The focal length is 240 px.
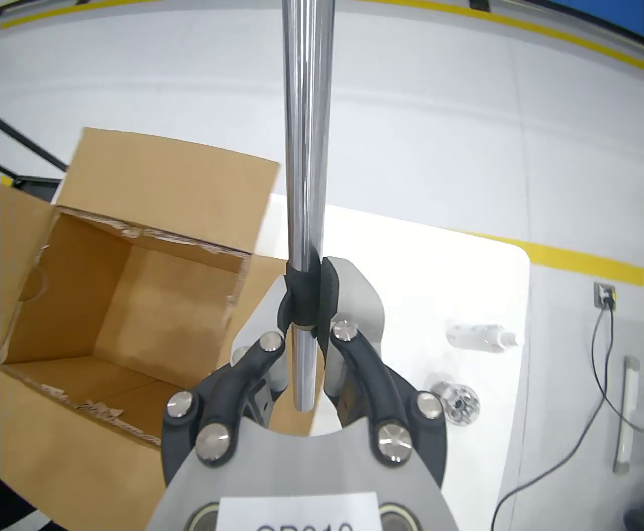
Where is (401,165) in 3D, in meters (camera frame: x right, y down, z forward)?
(0.439, -0.468, 1.177)

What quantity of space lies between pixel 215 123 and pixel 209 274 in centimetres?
113.5

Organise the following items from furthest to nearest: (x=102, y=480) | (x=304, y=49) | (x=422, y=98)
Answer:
(x=422, y=98)
(x=102, y=480)
(x=304, y=49)

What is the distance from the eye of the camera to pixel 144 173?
0.31 metres

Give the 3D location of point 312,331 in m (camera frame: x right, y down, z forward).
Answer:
(0.000, 0.036, 0.124)

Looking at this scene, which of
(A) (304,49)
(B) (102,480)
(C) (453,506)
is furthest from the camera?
(C) (453,506)

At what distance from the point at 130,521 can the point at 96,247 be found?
0.38 m

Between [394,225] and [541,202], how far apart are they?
1.17m

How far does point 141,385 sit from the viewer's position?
0.37 m

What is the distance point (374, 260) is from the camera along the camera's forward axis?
1.449 ft

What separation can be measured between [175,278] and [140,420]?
224mm

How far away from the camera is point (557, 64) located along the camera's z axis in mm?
1283

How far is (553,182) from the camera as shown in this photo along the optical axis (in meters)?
1.12

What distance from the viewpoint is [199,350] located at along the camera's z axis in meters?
0.41

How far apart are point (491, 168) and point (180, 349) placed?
146.4 cm

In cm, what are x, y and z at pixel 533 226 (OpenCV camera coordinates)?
(103.5, -16.2, 107.8)

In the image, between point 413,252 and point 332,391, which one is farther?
point 413,252

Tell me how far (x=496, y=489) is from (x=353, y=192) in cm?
106.0

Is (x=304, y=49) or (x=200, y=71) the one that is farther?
(x=200, y=71)

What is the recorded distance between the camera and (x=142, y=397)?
338 millimetres

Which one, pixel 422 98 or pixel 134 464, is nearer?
pixel 134 464

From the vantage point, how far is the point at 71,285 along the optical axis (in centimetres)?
36.9

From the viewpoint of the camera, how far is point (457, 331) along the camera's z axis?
395 mm
